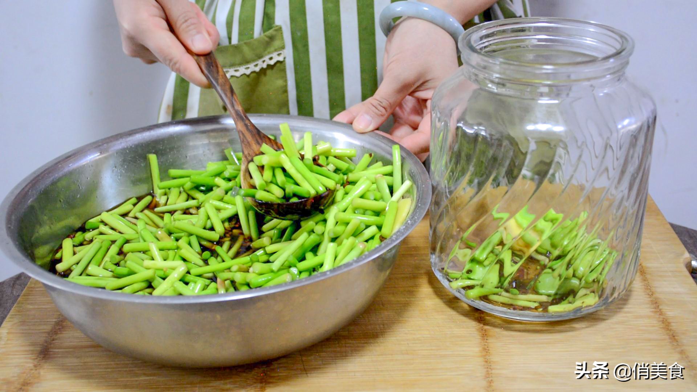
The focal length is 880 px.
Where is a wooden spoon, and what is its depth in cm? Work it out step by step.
Location: (254, 145)
Edge pixels: (196, 54), (300, 217)
Size in pixels = √((300 − 196)² + (217 − 54)²) = 193 px
Physical size ≈ 16.5 cm
Distance from the camera = focal length × physical size ÷ size in pixels = 880 × 16.5 ÷ 193 = 75.2 cm
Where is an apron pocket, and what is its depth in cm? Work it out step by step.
Location: (252, 75)
Edge pixels: (202, 115), (284, 43)
Size in pixels = √((284 − 202)² + (115 − 43)²) = 109 px
Physical size ≈ 11.3 cm
Distance from the camera = focal length × physical size ÷ size in pixels = 880 × 11.3 ÷ 109 = 91.2 cm
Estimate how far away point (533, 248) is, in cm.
64.0
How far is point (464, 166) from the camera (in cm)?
65.3
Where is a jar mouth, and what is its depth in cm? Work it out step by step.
Location: (546, 49)
Edge pixels: (459, 47), (632, 51)
Size in pixels = √((632 − 459)² + (51 − 47)²) = 173 px
Physical size ≈ 12.8 cm
Distance from the camera = focal length × physical size ÷ size in pixels = 880 × 12.8 ÷ 173 = 65.1 cm
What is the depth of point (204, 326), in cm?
57.1
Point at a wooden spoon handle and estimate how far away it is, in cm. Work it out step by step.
Location: (234, 107)
Edge pixels: (203, 56), (258, 152)
Size in pixels = √((258 − 203)² + (152 − 56)²) = 111 px
Physical size ≈ 9.4 cm
Distance from the camera = focal length × physical size ÷ size in pixels = 880 × 9.4 ÷ 111 = 74.5 cm
